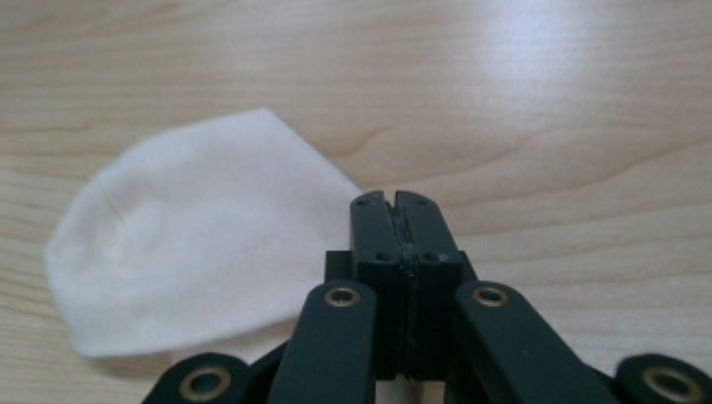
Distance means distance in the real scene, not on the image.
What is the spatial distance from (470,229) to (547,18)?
0.104 meters

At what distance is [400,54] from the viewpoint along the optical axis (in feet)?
0.588

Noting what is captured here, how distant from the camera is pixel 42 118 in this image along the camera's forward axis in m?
0.205

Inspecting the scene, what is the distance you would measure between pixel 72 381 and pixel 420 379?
106 mm

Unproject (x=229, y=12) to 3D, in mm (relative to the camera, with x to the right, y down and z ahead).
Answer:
(-66, -99, 227)

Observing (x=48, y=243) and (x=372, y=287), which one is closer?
(x=372, y=287)

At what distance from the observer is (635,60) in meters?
0.152

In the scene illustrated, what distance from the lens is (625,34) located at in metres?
0.160

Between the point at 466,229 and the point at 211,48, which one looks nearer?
the point at 466,229

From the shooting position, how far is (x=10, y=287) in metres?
0.149

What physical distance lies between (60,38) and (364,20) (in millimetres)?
183

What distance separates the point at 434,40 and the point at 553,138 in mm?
69

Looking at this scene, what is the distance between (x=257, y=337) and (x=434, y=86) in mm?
112

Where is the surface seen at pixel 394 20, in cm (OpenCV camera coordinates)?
(1.7, -8.1, 19.4)

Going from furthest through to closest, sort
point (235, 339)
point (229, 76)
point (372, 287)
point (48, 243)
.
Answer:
1. point (229, 76)
2. point (48, 243)
3. point (235, 339)
4. point (372, 287)

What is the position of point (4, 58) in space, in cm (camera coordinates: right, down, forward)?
(-20.3, -8.3, 24.8)

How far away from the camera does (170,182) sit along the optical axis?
0.147 m

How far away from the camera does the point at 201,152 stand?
0.149 metres

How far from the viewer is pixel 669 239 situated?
0.114 m

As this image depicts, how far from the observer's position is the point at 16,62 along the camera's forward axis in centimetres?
24.2

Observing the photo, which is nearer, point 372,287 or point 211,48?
point 372,287

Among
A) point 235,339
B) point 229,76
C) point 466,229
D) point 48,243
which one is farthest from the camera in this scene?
point 229,76

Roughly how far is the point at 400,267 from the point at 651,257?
0.077 metres
